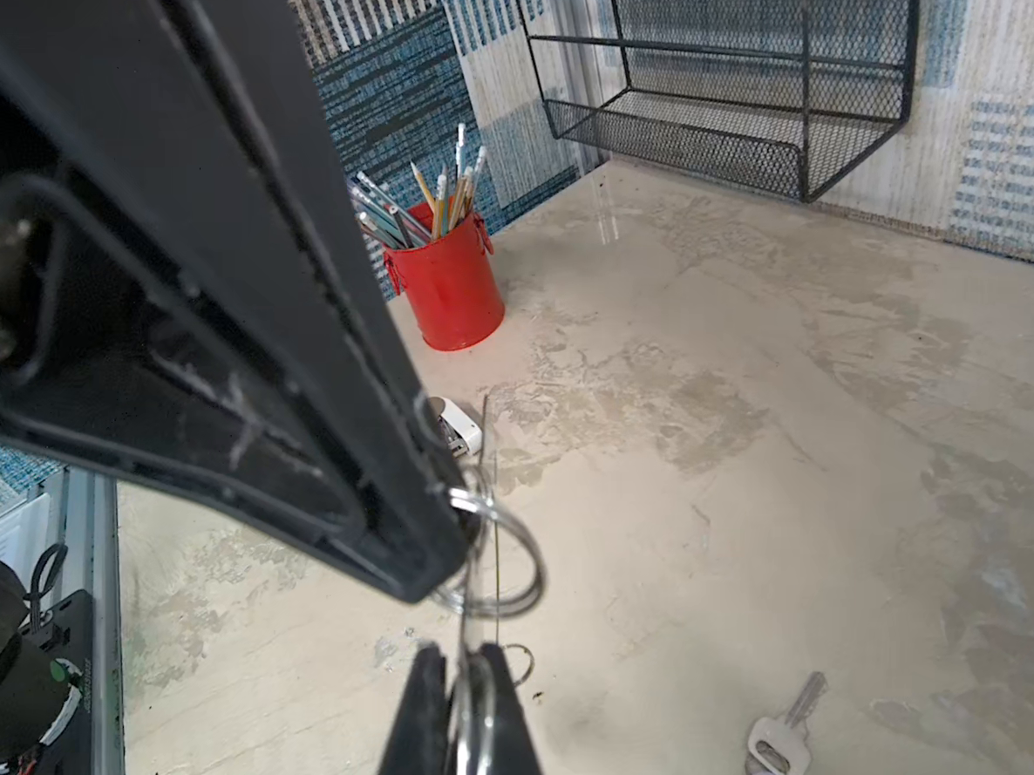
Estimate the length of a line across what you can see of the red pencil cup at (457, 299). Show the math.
Real size: about 10.9 cm
Edges: (433, 241), (475, 342)
Size in pixels = sqrt((475 - 433)^2 + (342 - 241)^2) = 109 px
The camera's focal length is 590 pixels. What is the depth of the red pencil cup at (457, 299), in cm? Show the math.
Distance = focal length * real size / size in pixels = 590 * 10.9 / 109 = 59.0 cm
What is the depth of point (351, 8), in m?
0.64
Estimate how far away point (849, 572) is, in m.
0.33
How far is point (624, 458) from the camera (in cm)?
43.1
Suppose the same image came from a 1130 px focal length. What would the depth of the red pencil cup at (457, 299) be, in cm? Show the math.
Distance = focal length * real size / size in pixels = 1130 * 10.9 / 109 = 113.0 cm
